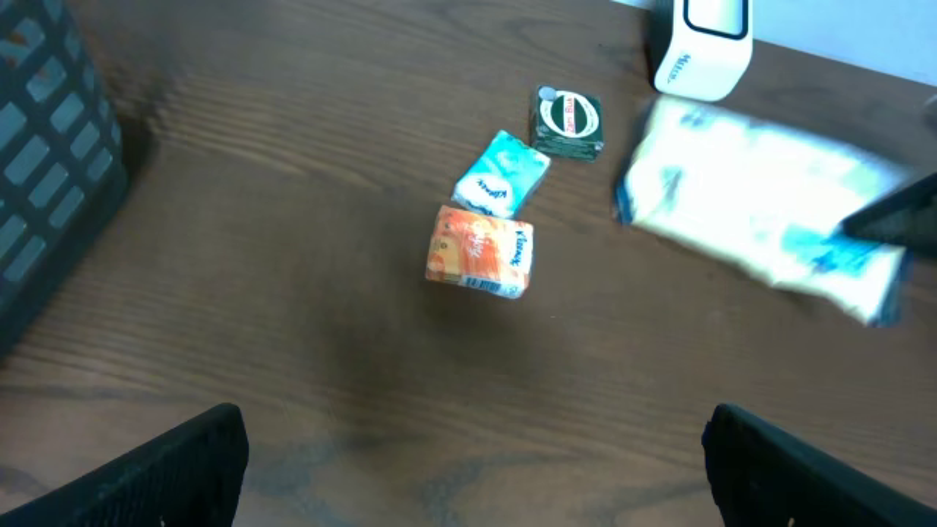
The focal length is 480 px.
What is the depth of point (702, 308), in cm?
39.2
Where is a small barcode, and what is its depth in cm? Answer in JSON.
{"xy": [489, 286], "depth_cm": 35.0}
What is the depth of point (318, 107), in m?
0.411
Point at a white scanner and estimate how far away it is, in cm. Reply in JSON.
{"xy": [700, 28], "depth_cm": 46.5}
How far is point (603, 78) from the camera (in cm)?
50.1
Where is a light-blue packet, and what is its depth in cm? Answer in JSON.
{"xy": [499, 182], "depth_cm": 37.0}
